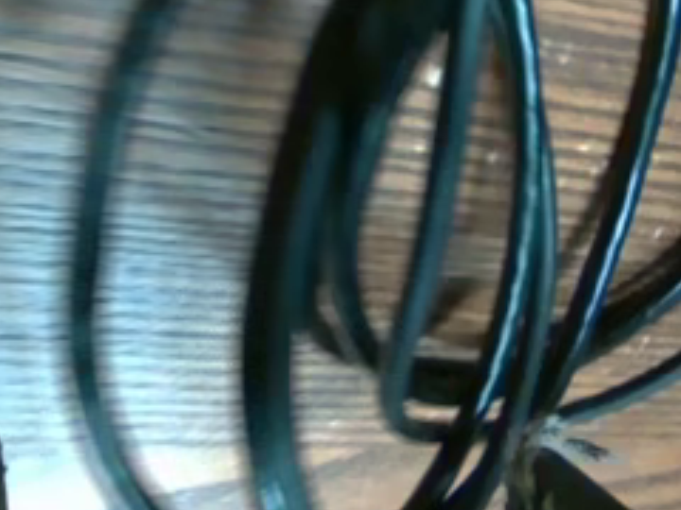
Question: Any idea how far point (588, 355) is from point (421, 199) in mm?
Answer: 54

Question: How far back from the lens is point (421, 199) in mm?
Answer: 156

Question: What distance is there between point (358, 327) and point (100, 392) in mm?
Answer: 47

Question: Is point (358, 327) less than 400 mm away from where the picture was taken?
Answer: Yes.

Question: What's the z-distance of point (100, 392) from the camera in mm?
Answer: 161

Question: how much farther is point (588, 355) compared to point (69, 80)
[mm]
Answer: 58

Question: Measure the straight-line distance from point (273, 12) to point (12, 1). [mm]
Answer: 37

